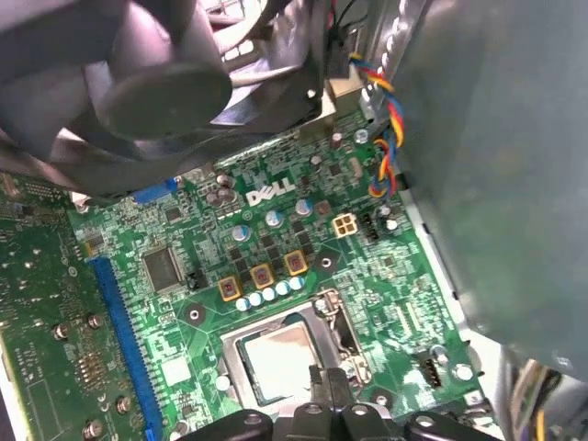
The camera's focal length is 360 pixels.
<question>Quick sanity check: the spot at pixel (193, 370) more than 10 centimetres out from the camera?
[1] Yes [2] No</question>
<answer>1</answer>
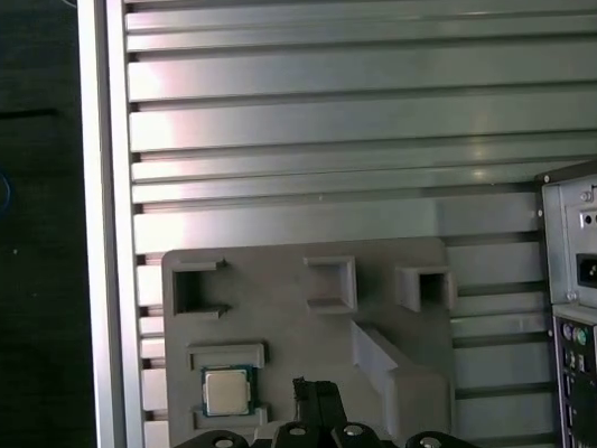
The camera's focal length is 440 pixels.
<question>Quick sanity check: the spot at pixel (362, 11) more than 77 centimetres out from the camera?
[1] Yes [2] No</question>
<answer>2</answer>
